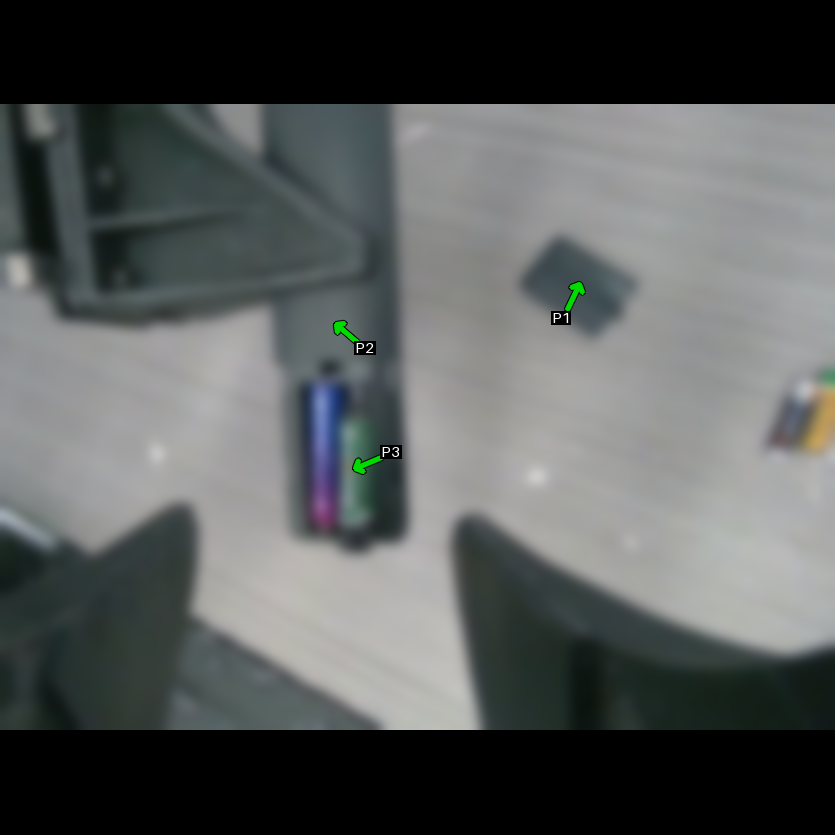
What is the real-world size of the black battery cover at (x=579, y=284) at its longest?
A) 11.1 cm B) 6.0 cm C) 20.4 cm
B

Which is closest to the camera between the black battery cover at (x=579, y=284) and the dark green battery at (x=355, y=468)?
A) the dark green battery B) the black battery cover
A

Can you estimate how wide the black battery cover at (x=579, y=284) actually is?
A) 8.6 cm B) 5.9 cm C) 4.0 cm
C

